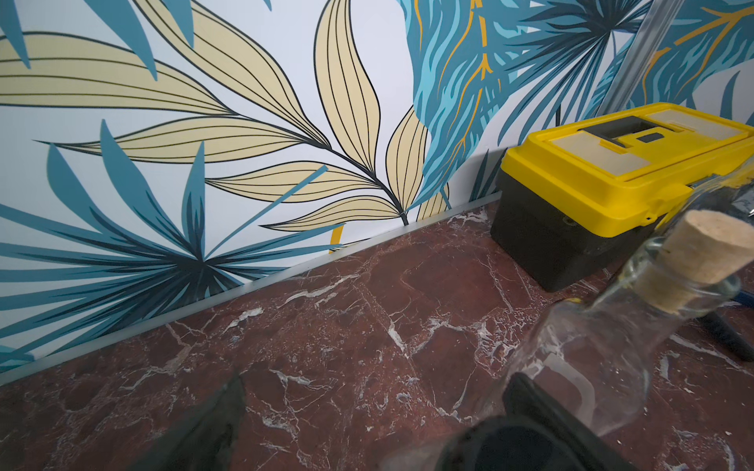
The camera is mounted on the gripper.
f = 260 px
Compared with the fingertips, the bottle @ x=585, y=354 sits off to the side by 11.3 centimeters to the right.
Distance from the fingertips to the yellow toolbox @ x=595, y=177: 34.4 centimeters.
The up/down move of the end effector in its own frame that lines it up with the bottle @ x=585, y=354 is 3.0 centimeters down.
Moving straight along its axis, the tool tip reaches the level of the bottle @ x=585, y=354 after 3.7 centimeters.
